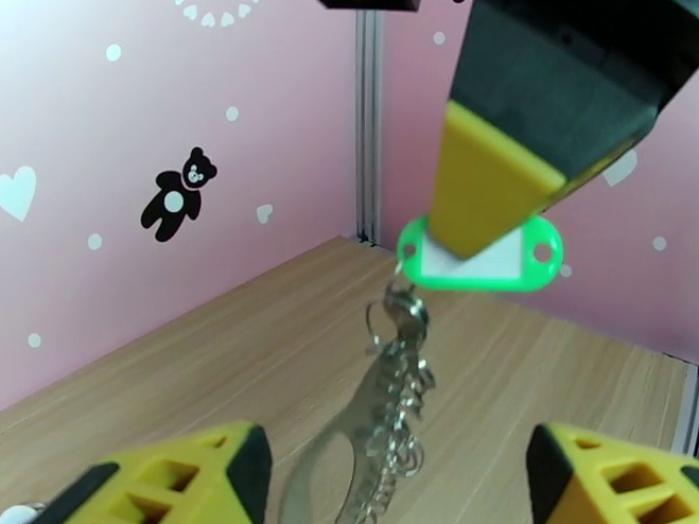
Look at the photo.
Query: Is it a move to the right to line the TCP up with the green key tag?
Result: yes
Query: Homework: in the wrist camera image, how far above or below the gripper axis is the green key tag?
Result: up: 18 mm
